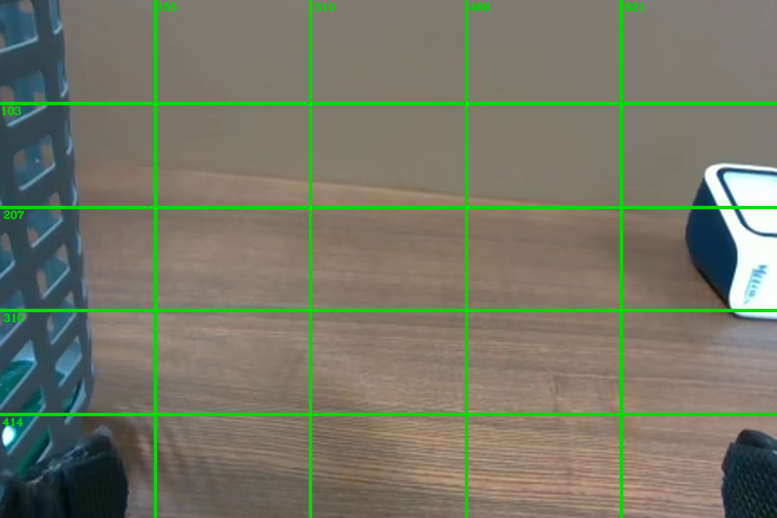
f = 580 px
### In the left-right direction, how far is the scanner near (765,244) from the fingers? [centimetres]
Right 25.9 cm

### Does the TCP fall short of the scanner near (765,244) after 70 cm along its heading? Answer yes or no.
No

